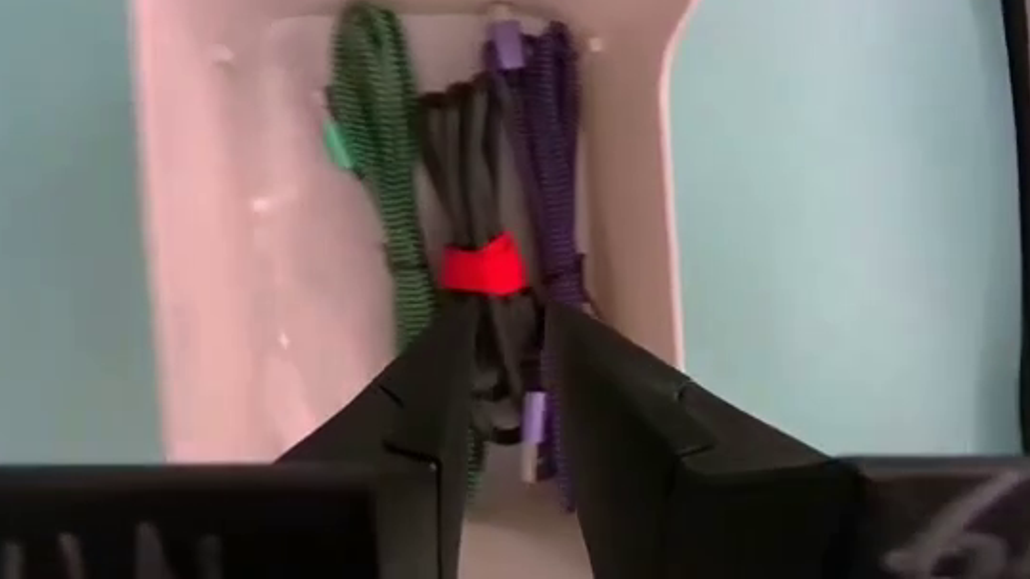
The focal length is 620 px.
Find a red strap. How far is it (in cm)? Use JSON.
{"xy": [482, 272], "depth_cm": 20.5}
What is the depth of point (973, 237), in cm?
26.2
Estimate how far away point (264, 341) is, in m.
0.214
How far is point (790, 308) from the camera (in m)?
0.248
